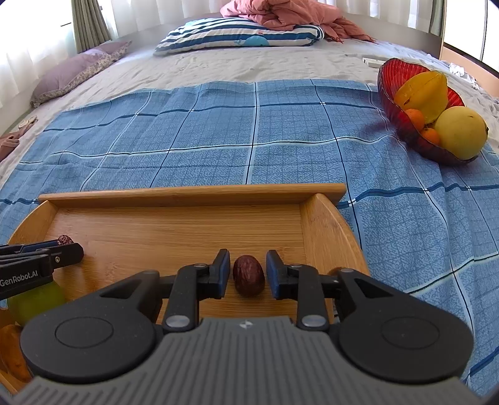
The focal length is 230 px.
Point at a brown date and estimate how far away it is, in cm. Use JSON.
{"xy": [248, 276], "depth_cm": 15.1}
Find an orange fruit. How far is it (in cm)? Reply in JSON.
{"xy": [416, 117], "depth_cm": 24.3}
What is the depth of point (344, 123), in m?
0.304
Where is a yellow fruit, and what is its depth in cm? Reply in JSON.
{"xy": [423, 93], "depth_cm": 25.0}
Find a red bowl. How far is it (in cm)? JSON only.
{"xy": [395, 72], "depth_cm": 29.0}
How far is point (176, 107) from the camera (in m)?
0.369
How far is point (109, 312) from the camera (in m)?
0.054
